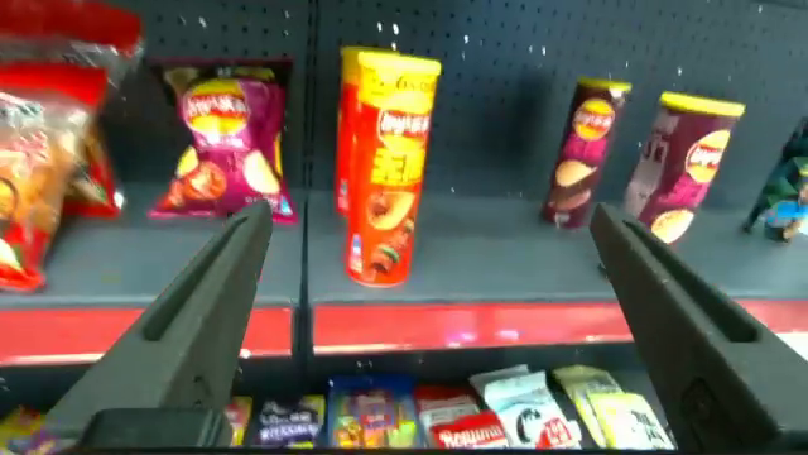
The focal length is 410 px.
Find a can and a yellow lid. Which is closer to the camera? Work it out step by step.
Can: at (397, 76), depth ~ 33.4 cm
Yellow lid: at (683, 101), depth ~ 41.6 cm
Depths: 33.4 < 41.6
Closer to the camera: can
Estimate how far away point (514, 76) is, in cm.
64.1
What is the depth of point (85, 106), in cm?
45.4
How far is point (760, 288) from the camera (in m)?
0.498
